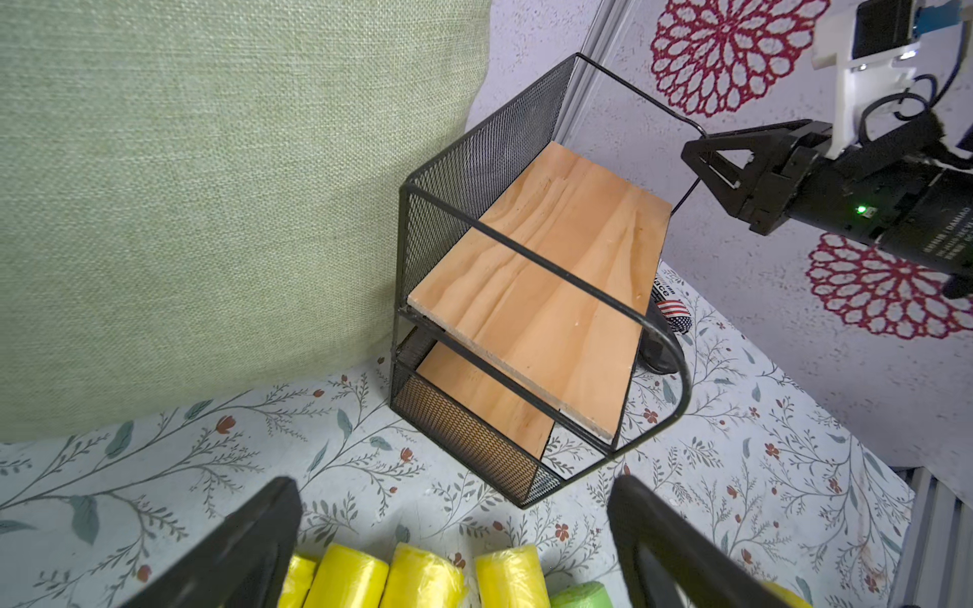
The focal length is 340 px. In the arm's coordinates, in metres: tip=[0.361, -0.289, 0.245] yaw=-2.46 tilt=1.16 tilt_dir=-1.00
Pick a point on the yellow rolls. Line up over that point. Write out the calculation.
Yellow rolls: pixel (421, 577)
Going straight down, the gripper lands at: (399, 555)
Offset right in the picture ~ 0.017 m
Offset up in the picture ~ -0.012 m
Picture right, in the arm's axes = (cos(yaw), sin(yaw)) = (cos(-2.46), sin(-2.46)) = (-0.777, -0.630)
Picture up, in the arm's axes = (-sin(yaw), cos(yaw)) = (0.630, -0.777)
Move = offset right * picture right + offset up * picture up = 0.017 * (-0.777, -0.630) + (-0.012) * (0.630, -0.777) = (-0.021, -0.001) m
Goal = tip + move = (0.361, -0.289) + (-0.021, -0.001) = (0.340, -0.290) m
Length of the move = sqrt((-0.021)**2 + (-0.001)**2) = 0.021 m
Lined up already (within 0.02 m)? 0.021 >= 0.02, so no
